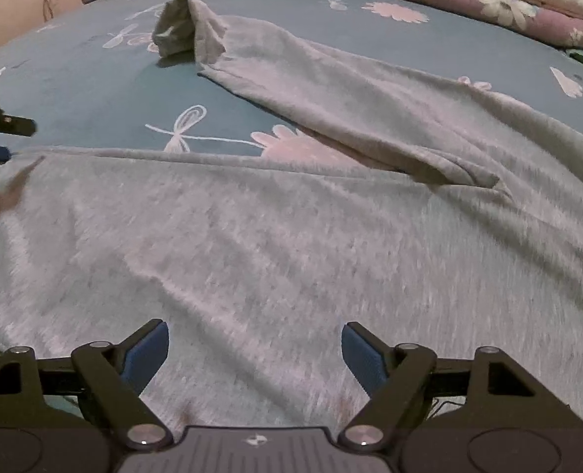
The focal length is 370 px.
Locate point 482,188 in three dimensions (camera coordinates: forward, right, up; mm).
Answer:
(263, 152, 38)

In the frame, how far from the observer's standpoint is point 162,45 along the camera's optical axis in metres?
0.461

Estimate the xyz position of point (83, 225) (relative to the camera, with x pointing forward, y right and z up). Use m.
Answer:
(0.271, -0.172, 0.010)

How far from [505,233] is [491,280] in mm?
42

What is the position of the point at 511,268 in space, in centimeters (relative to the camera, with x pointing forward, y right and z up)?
(24.4, 16.8, -2.3)

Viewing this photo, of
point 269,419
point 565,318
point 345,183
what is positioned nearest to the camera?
point 269,419

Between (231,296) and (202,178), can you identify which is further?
(202,178)

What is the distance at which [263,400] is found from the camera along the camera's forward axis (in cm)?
18.8

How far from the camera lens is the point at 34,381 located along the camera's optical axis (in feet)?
0.193

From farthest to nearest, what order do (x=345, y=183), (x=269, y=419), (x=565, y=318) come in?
1. (x=345, y=183)
2. (x=565, y=318)
3. (x=269, y=419)

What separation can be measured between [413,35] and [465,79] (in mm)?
185

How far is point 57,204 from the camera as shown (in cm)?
28.8

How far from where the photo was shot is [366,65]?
17.94 inches

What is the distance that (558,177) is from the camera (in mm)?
310

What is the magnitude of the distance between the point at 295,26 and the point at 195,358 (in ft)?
1.939

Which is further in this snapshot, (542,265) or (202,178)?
(202,178)

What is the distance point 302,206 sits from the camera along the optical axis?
0.931 feet

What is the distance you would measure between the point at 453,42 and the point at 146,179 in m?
0.601

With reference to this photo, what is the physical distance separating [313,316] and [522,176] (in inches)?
9.70

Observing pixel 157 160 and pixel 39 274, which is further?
pixel 157 160

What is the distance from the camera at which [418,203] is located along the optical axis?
286 millimetres

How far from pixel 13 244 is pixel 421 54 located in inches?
23.67

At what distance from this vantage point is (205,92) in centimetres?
41.4
